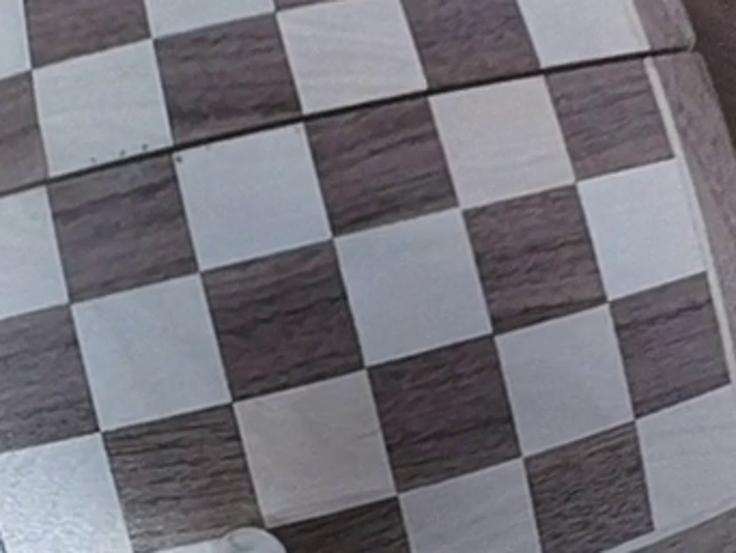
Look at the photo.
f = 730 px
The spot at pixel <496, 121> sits 17.2 cm from the camera.
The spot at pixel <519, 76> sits 17.5 cm from the camera.
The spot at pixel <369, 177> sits 16.6 cm from the camera.
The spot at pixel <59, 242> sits 15.5 cm from the camera.
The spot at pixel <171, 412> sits 15.5 cm from the camera.
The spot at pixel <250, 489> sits 15.6 cm from the camera.
